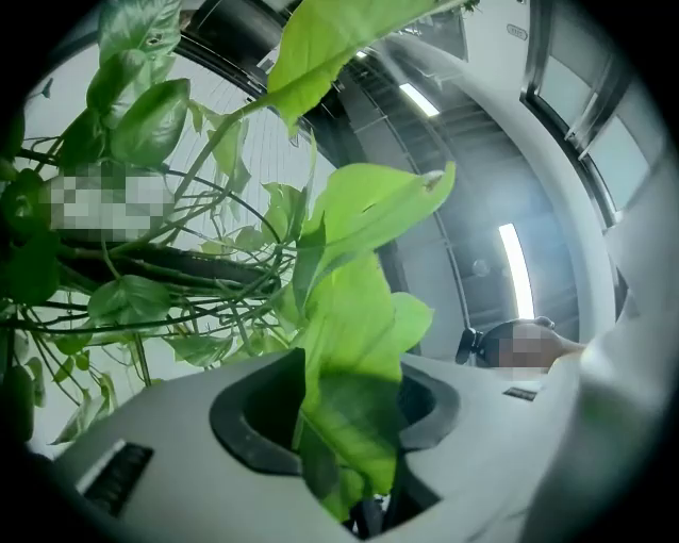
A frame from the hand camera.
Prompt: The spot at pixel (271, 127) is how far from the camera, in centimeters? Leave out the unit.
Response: 103.6

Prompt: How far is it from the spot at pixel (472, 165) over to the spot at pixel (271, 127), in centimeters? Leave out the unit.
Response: 271.6

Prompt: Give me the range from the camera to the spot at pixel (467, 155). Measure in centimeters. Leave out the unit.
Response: 178.2

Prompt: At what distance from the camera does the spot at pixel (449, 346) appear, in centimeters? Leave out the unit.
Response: 155.7

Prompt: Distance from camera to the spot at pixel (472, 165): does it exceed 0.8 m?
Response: yes

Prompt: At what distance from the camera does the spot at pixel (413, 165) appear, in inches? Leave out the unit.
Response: 75.5

